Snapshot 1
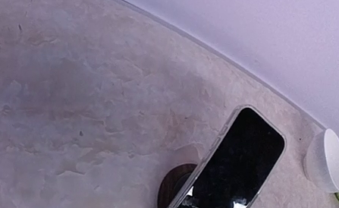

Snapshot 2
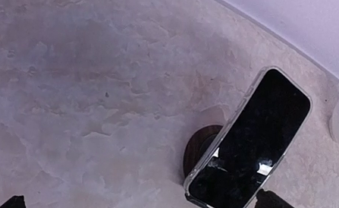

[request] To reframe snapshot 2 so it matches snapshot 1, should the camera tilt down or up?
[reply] up
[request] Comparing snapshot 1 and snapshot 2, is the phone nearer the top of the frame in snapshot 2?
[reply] yes
